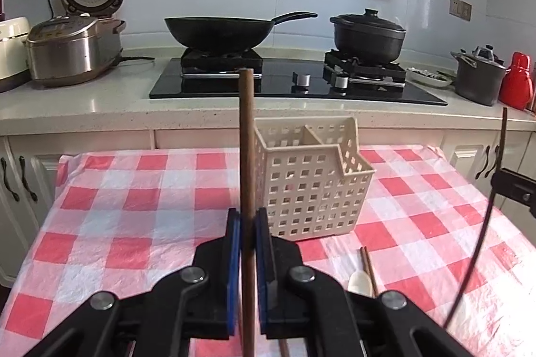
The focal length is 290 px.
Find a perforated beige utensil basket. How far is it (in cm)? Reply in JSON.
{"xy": [314, 177], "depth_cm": 32.5}
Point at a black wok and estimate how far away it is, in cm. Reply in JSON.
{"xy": [213, 35], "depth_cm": 69.6}
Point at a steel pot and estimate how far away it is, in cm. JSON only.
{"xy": [369, 38], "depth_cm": 75.0}
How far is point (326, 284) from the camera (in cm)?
6.8
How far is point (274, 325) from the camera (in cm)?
6.1
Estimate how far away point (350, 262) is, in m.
0.341
